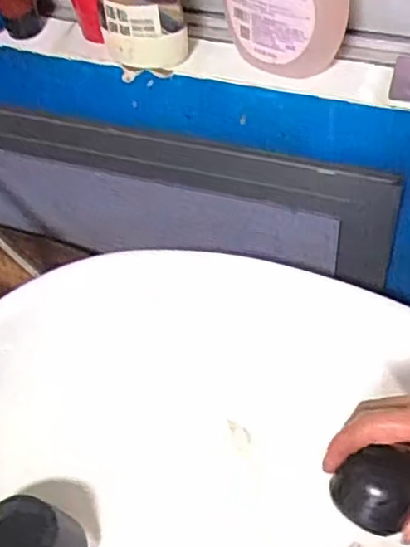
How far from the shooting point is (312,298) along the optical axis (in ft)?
1.96

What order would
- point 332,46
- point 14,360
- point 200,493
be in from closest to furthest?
point 332,46, point 14,360, point 200,493

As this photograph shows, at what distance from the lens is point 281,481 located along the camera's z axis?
63.6cm

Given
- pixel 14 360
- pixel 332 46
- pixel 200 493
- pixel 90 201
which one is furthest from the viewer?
pixel 90 201

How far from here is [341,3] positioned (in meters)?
0.51

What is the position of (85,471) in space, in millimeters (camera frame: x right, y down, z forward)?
(-118, 196, 646)

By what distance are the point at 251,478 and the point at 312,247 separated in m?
0.24

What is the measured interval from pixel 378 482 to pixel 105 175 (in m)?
0.43

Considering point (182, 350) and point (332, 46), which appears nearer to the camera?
point (332, 46)

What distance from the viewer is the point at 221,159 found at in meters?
0.60

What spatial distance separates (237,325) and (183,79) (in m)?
0.23

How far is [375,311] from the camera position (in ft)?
1.88

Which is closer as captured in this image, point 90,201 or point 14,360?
point 14,360

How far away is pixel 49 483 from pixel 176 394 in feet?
0.48

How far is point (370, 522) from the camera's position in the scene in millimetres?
365

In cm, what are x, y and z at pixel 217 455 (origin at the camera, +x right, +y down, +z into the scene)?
(1.2, 18.3, 65.6)

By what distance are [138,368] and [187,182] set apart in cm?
18.8

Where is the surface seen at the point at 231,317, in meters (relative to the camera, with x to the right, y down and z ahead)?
(0.025, 0.043, 0.628)

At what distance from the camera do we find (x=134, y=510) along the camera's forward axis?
0.65m

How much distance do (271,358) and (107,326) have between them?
0.16 meters

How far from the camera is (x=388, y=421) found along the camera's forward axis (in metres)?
0.36

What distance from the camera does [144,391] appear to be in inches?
25.77
